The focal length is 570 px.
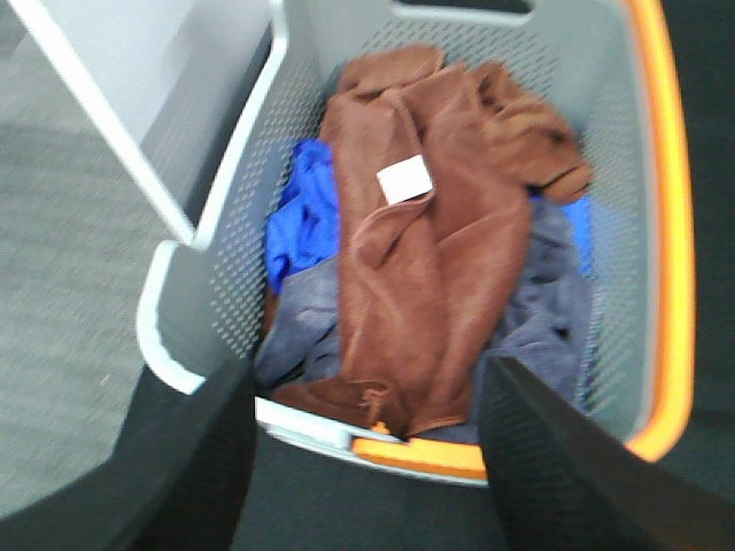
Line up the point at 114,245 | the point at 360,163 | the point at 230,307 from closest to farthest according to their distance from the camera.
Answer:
the point at 230,307 < the point at 360,163 < the point at 114,245

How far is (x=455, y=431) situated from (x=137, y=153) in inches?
14.74

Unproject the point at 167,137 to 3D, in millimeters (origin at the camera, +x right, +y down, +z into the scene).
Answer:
(-191, -109, 548)

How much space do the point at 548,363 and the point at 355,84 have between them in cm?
28.9

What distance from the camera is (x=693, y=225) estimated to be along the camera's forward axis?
19.75 inches

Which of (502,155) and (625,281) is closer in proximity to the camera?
(625,281)

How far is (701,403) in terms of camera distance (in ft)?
1.41

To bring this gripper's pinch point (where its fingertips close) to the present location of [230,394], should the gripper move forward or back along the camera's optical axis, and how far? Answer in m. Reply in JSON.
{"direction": "back", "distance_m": 0.022}

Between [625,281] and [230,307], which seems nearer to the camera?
[625,281]

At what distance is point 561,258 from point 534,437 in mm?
358

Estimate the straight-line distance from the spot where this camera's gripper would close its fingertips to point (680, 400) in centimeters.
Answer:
19.0

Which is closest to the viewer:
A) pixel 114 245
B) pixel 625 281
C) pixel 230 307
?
pixel 625 281

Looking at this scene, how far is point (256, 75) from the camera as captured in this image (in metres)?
0.66

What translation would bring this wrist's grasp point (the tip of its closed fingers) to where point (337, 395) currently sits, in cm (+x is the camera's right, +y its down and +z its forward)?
(-1.7, 5.5, 21.9)

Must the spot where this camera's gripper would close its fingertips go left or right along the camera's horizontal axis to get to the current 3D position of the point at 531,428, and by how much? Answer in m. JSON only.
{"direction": "right", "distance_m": 0.027}

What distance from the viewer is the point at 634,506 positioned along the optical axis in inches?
2.66

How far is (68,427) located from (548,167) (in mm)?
1201

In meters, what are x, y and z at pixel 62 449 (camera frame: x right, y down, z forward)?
(-0.646, 0.425, 1.222)

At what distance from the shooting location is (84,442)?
122.5 cm

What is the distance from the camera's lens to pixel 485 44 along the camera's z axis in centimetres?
49.7

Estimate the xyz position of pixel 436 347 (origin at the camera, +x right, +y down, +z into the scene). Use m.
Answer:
(0.045, 0.061, 0.356)

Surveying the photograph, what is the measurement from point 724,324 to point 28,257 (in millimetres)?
1524

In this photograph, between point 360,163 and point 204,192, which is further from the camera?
point 204,192

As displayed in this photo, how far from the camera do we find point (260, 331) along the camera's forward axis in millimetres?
444

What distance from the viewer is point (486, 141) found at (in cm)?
47.6

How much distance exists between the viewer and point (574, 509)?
0.248 feet

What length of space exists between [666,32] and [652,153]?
1.220ft
